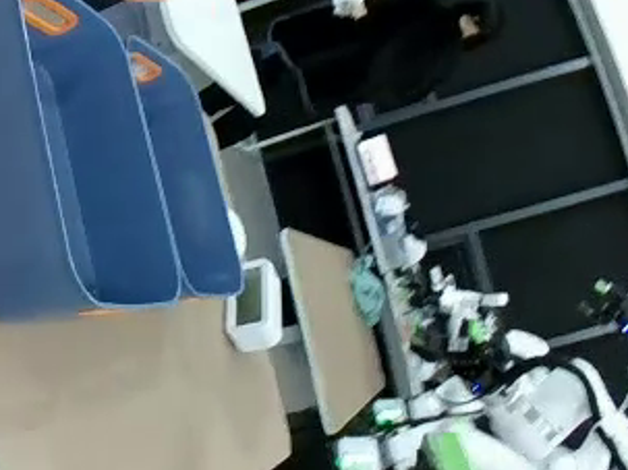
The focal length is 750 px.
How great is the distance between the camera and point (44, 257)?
1.612 feet

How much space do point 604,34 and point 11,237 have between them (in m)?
3.99

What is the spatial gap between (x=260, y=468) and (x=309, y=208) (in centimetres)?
302.1

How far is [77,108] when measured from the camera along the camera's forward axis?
2.333 ft

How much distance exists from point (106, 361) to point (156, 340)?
0.391 feet

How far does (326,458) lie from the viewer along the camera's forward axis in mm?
2169

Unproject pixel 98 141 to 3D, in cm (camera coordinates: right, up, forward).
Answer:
(-20.7, 9.2, 70.4)

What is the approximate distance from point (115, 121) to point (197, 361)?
0.34m

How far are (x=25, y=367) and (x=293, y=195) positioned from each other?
138.12 inches

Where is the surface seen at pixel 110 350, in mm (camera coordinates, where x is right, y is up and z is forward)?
(-195, -113, 704)

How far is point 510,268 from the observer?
406.3cm

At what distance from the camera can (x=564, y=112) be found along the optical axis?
400.7cm

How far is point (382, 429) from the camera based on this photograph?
8.137 ft

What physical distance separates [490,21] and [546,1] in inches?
16.64

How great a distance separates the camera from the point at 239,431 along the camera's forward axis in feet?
3.27

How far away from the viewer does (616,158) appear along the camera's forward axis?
3.96 metres

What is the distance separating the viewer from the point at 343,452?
218.9 cm

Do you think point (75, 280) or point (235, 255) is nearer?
point (75, 280)

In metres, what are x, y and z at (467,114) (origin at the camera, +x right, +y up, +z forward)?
(0.867, 0.662, 4.112)
